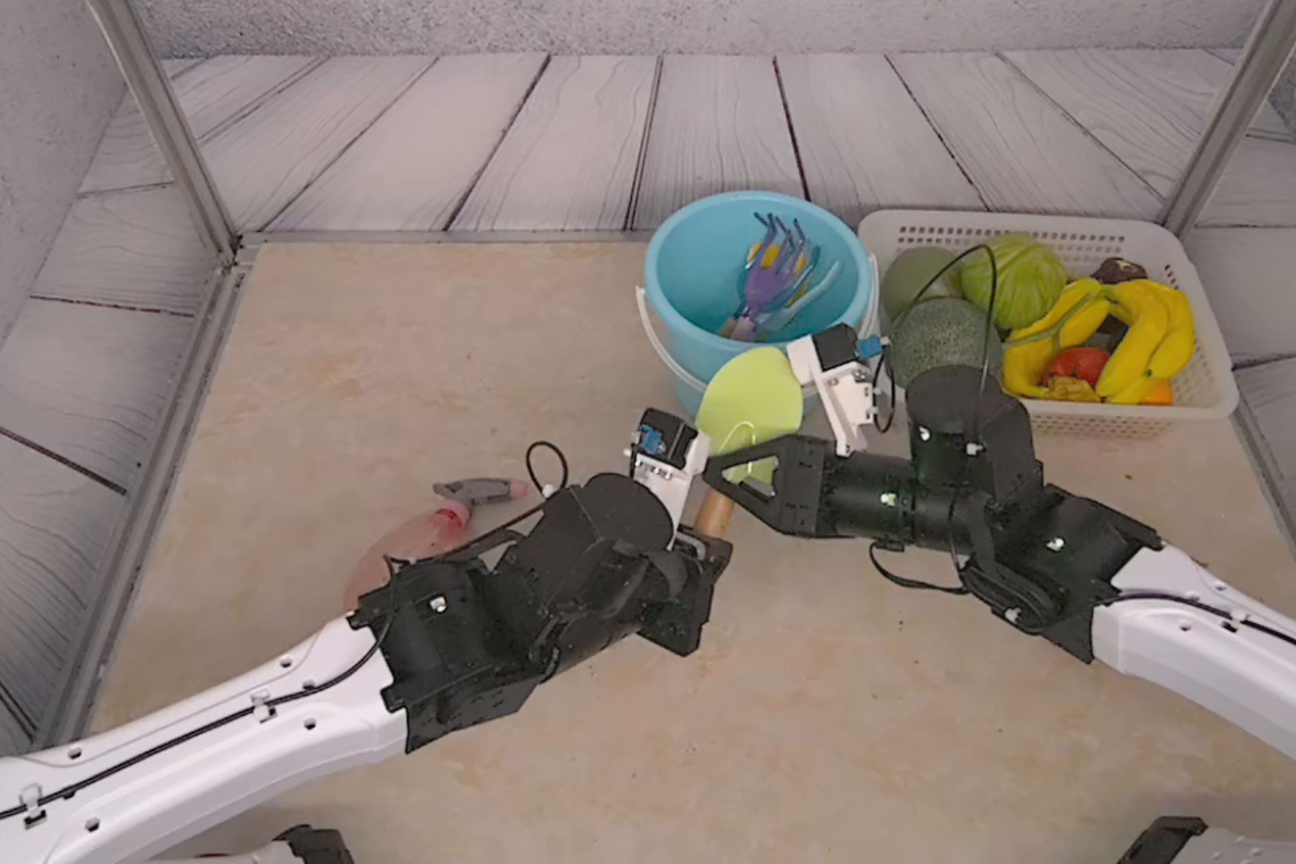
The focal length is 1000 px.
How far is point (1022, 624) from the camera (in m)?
0.576
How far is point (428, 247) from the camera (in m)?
1.241
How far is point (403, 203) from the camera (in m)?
1.238
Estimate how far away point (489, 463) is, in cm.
103.0
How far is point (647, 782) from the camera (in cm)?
82.8
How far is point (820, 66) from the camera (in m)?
1.089
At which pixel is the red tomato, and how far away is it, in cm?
(1088, 365), 99.2 cm
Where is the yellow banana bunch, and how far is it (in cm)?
(1158, 341), 97.4 cm
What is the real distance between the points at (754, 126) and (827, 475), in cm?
57.7
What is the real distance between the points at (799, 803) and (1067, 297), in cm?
55.6
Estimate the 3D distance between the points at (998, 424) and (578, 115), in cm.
68.9
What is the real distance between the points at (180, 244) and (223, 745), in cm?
86.7
